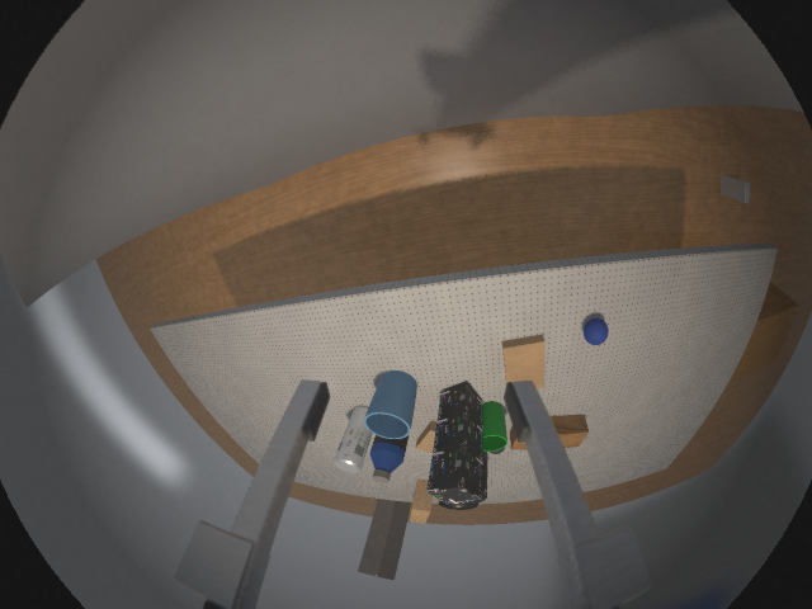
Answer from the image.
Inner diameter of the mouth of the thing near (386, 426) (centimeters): 6.7
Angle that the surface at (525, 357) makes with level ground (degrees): 0
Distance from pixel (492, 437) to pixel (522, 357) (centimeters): 17.6
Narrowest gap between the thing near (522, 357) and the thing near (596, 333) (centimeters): 6.1
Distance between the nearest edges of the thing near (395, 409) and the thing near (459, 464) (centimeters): 3.9
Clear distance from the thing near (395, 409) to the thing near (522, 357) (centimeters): 15.1
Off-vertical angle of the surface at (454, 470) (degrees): 0
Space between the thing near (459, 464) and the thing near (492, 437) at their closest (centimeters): 0.7
